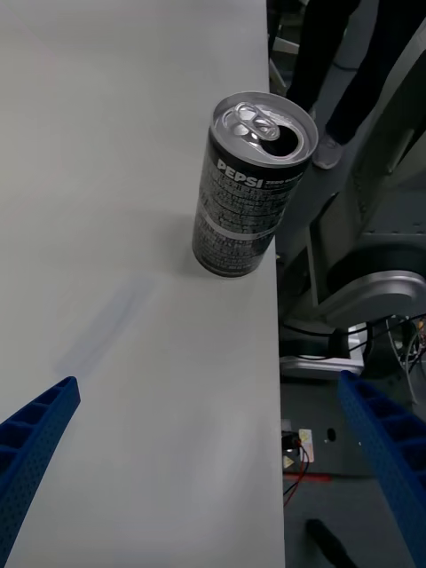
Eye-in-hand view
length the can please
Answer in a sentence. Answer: At its longest, the can measures roughly 11 centimetres.
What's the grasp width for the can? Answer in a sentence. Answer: The real width of the can is roughly 5 centimetres.
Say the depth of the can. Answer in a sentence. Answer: Measured from the camera, the can is 16 centimetres away.
